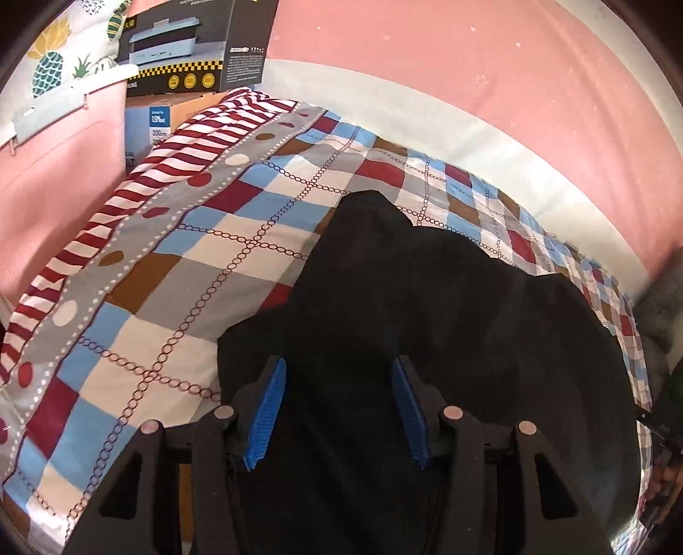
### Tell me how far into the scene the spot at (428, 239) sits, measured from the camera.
189 millimetres.

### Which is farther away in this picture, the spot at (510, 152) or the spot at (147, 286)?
The spot at (510, 152).

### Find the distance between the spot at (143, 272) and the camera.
182 millimetres.

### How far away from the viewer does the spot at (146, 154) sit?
335 millimetres.

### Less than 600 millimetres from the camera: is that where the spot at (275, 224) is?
Yes.

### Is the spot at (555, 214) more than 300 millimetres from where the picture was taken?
Yes.

